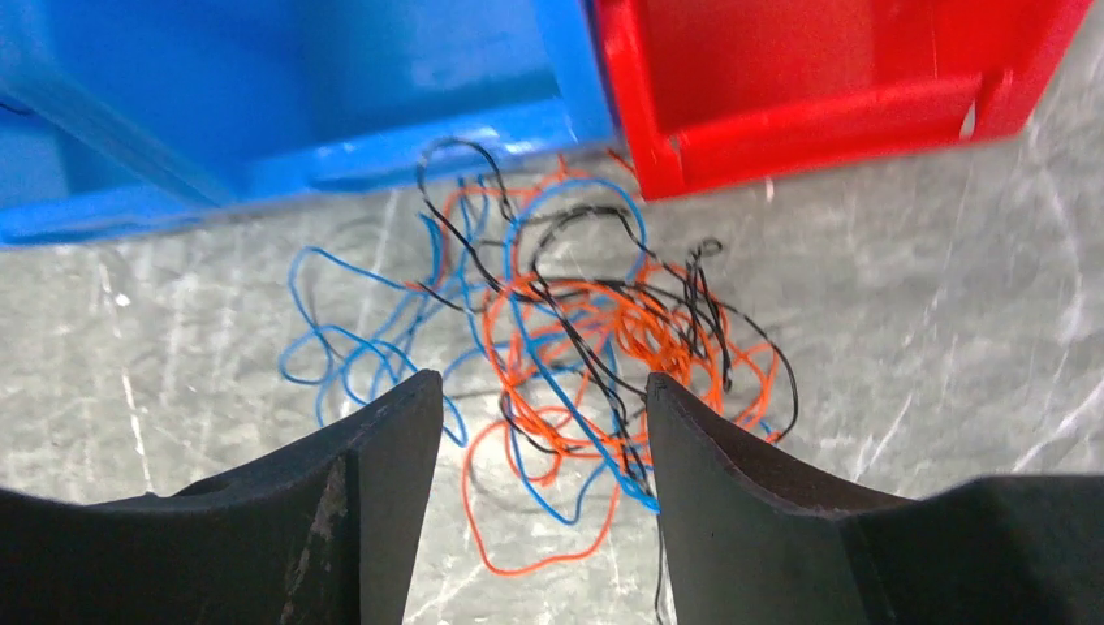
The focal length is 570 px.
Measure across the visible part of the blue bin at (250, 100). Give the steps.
Real size ≈ 17.0 cm
Opposite edges: (37, 113), (609, 113)
Size in pixels = 609 − 37 = 572 px
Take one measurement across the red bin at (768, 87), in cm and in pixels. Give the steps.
Real size ≈ 12.3 cm
Opposite edges: (616, 98), (1038, 98)
Size in pixels = 1038 − 616 = 422 px
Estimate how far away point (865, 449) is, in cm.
23.0
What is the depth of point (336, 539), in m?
0.079
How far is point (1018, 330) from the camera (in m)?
0.212
